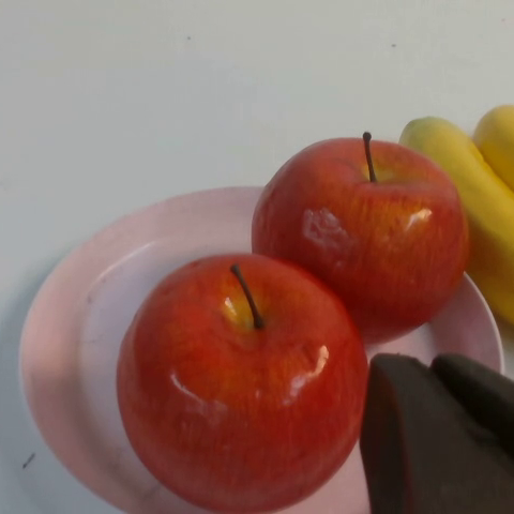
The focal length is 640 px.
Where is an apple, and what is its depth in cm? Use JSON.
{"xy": [371, 218], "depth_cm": 22.2}
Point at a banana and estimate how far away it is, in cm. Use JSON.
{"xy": [489, 202], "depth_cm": 28.2}
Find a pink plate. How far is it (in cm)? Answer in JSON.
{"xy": [87, 300], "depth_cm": 30.7}
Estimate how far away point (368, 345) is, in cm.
25.7
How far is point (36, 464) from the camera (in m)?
0.253
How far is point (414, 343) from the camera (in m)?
0.276
